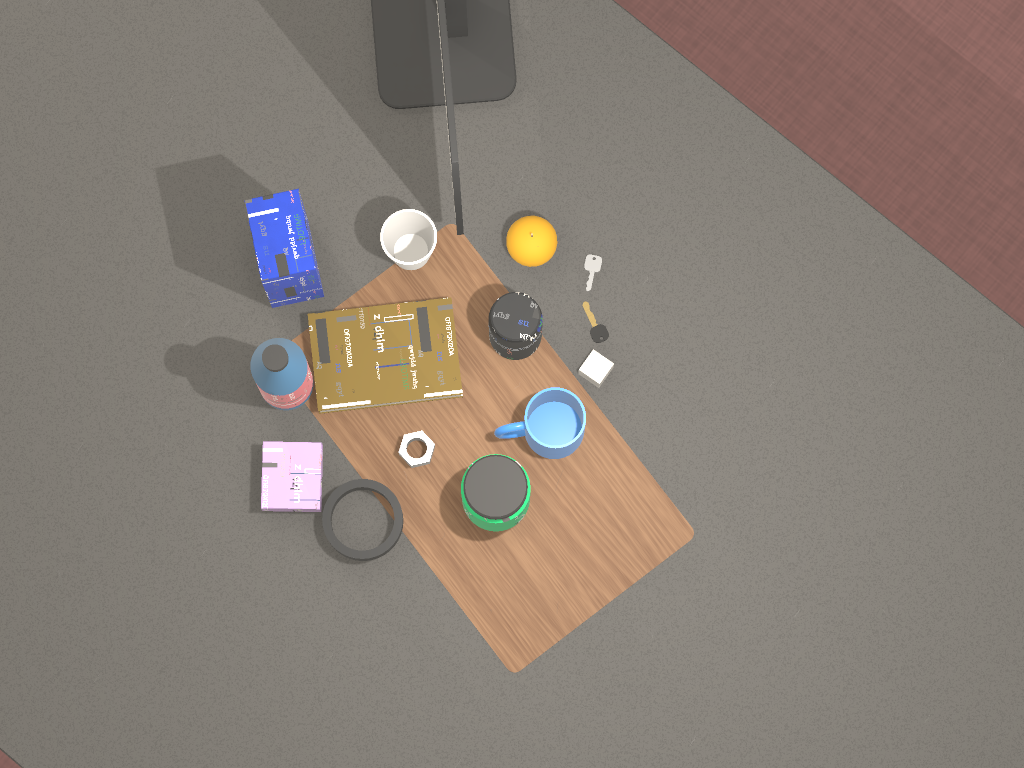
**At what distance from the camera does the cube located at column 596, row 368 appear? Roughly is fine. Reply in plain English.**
The camera is 3.7 m from the cube located at column 596, row 368.

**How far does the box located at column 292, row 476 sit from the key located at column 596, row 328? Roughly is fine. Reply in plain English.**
Approximately 0.4 m.

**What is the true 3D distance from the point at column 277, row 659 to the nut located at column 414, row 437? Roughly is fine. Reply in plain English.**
That's roughly 0.3 m.

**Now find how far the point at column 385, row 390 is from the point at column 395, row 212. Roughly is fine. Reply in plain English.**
Straight line: 0.2 m.

